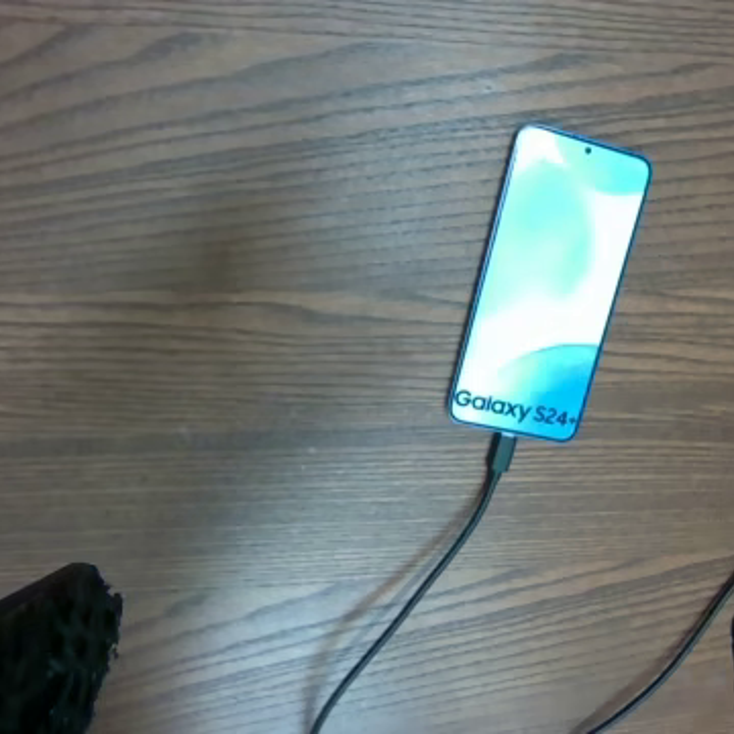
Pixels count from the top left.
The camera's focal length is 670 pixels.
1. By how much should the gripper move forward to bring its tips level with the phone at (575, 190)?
27.5 cm along the approach axis.
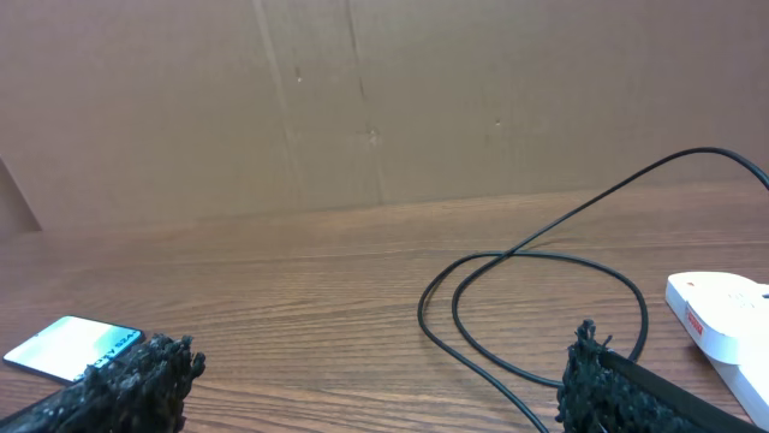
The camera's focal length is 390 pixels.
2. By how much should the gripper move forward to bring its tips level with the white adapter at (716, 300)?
15.7 cm along the approach axis.
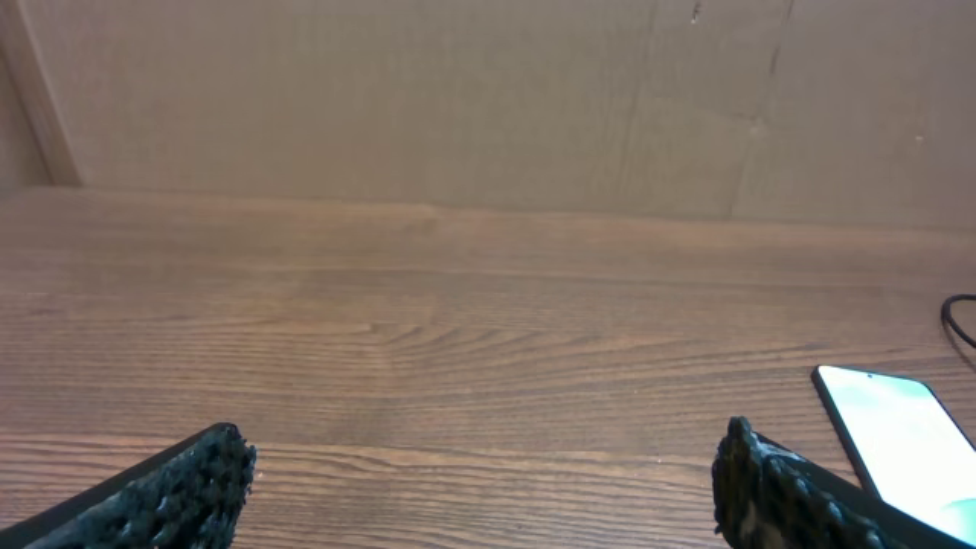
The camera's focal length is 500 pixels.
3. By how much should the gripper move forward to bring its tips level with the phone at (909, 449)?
15.7 cm along the approach axis.
